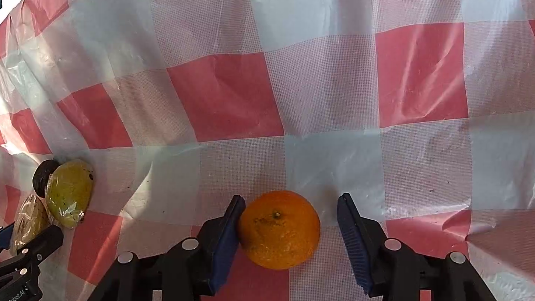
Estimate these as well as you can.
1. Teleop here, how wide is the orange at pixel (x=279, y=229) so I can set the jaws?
It measures about 1.5 in.
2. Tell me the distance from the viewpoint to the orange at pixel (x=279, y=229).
Estimated at 3.6 in.
